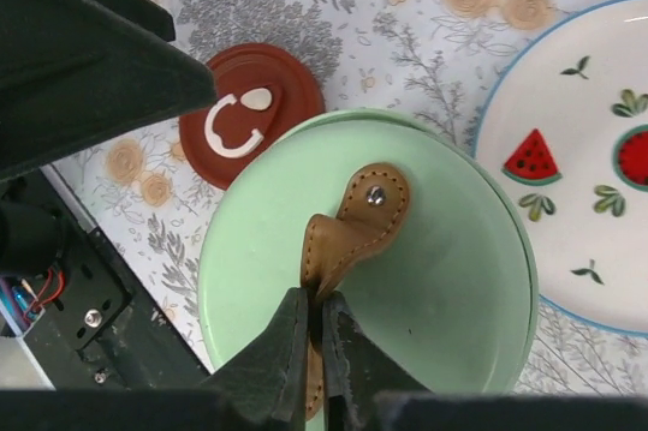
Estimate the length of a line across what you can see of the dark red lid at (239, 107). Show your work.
Physical size ≈ 11.1 cm
Opposite edges: (183, 151), (298, 61)
Size in the image = √((298 - 183)² + (151 - 61)²) = 146 px
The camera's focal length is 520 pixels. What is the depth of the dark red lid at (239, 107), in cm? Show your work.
Distance from the camera = focal length · physical size / size in the image = 520 · 11.1 / 146 = 39.5 cm
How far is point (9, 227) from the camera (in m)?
0.392
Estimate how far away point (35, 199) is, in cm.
46.0
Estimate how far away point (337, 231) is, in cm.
13.5
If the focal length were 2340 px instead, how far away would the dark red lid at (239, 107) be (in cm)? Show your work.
Distance from the camera = focal length · physical size / size in the image = 2340 · 11.1 / 146 = 177.9 cm
